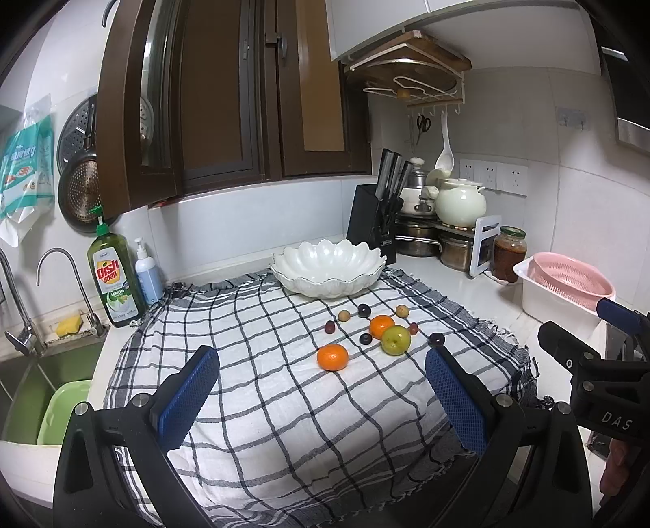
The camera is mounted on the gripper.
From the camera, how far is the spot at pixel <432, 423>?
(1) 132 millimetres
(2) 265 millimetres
2

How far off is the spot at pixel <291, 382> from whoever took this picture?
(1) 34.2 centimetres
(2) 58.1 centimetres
1

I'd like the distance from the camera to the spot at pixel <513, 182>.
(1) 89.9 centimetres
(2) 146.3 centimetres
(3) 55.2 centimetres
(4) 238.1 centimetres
3

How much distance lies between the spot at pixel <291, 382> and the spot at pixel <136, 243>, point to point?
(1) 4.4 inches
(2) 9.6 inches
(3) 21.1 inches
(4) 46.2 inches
3

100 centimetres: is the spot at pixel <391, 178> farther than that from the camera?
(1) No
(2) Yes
1

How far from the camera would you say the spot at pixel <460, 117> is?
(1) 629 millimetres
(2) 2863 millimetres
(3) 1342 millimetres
1

